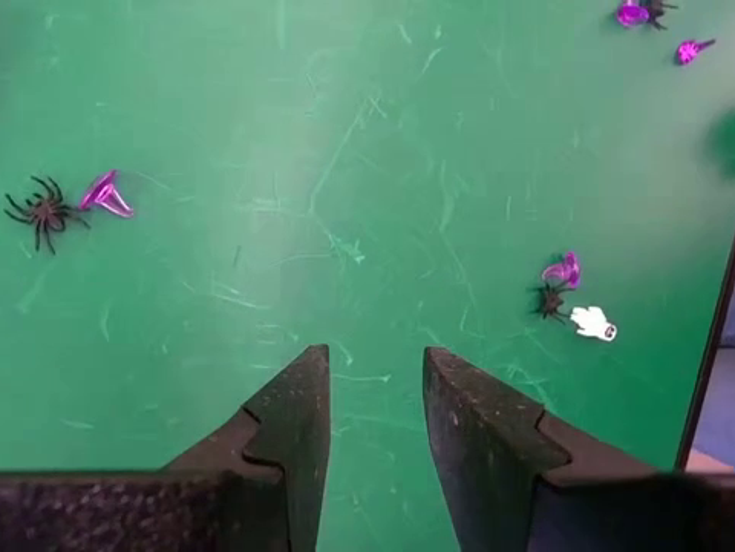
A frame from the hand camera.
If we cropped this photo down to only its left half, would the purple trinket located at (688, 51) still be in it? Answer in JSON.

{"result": "no"}

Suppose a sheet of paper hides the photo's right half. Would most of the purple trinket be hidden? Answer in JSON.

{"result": "yes"}

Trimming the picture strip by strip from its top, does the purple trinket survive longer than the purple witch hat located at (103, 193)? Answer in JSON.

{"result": "no"}

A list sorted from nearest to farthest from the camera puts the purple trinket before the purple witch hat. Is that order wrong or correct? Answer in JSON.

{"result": "wrong"}

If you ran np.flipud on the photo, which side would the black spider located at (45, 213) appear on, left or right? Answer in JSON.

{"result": "left"}

